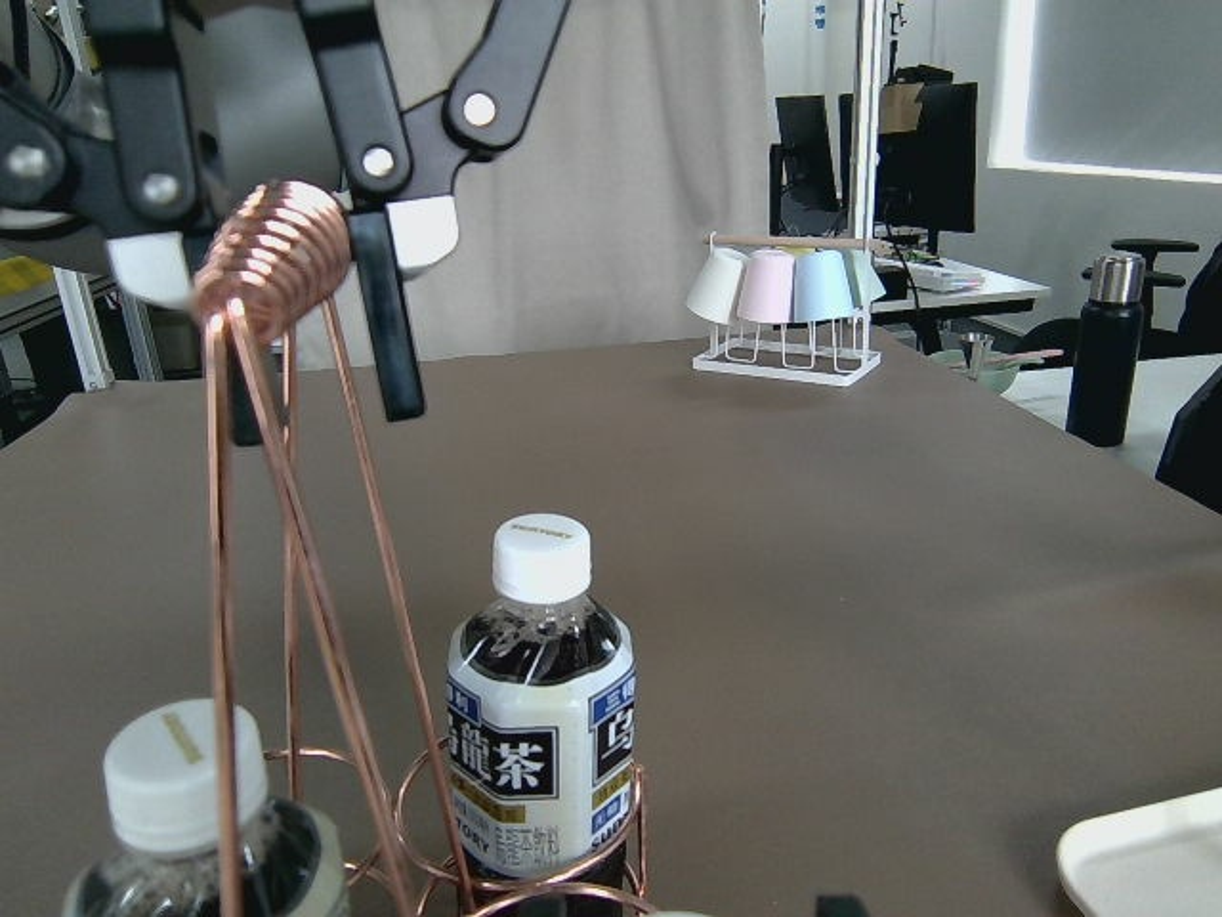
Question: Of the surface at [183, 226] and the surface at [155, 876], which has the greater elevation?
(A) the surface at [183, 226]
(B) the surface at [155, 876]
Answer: (A)

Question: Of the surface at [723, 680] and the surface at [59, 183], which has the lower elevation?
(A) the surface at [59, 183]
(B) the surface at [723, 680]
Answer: (B)

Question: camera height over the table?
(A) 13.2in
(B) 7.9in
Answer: (A)

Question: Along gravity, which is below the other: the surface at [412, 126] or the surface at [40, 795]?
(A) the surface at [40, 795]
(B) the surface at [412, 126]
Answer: (A)

